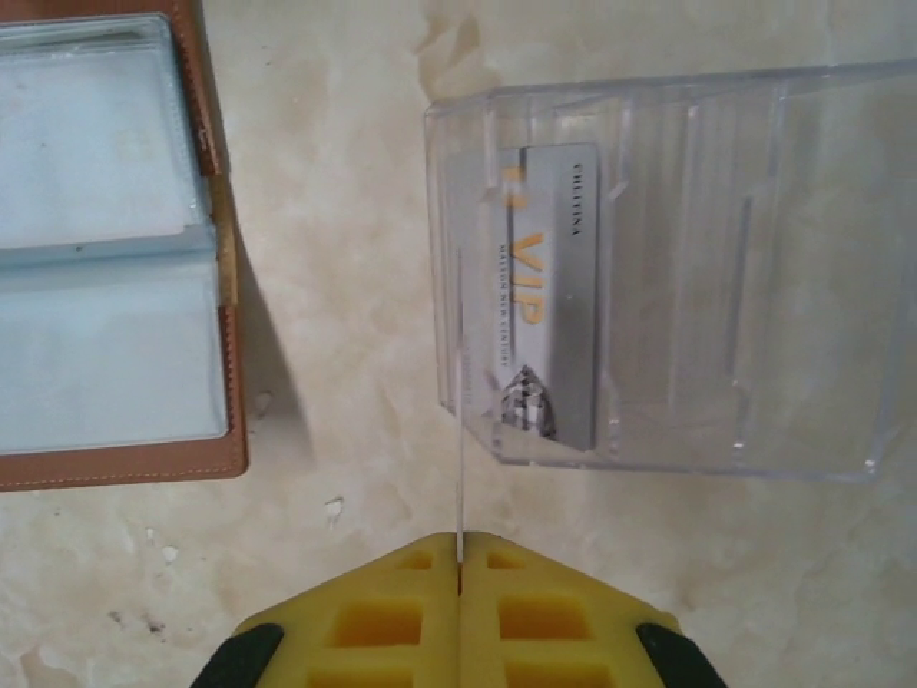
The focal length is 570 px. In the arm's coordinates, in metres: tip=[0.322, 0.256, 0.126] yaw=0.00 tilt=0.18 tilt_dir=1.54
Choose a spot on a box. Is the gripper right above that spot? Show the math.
Box: pixel (744, 258)
Spot straight below the gripper: (457, 370)
Error right in the picture ≈ 0.099 m
Error up in the picture ≈ 0.038 m
Picture right, in the arm's axes = (cos(yaw), sin(yaw)) = (cos(0.00), sin(0.00)) = (1.000, 0.000)
Picture up, in the arm's axes = (-sin(yaw), cos(yaw)) = (0.000, 1.000)
Move = error right × picture right + error up × picture up = 0.099 × (1.000, 0.000) + 0.038 × (0.000, 1.000) = (0.099, 0.038) m
New position = tip + move = (0.322, 0.256) + (0.099, 0.038) = (0.421, 0.294) m
Length of the move = √(0.099² + 0.038²) = 0.106 m
Lined up (within 0.02 m)? 0.106 ≥ 0.02, so no
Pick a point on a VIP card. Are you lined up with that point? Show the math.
VIP card: pixel (552, 287)
Spot straight below the gripper: (457, 370)
Error right in the picture ≈ 0.026 m
Error up in the picture ≈ 0.034 m
Picture right, in the arm's axes = (cos(yaw), sin(yaw)) = (cos(0.00), sin(0.00)) = (1.000, 0.000)
Picture up, in the arm's axes = (-sin(yaw), cos(yaw)) = (0.000, 1.000)
Move = error right × picture right + error up × picture up = 0.026 × (1.000, 0.000) + 0.034 × (0.000, 1.000) = (0.026, 0.034) m
New position = tip + move = (0.322, 0.256) + (0.026, 0.034) = (0.348, 0.290) m
Length of the move = √(0.026² + 0.034²) = 0.043 m
Lined up (within 0.02 m)? 0.043 ≥ 0.02, so no
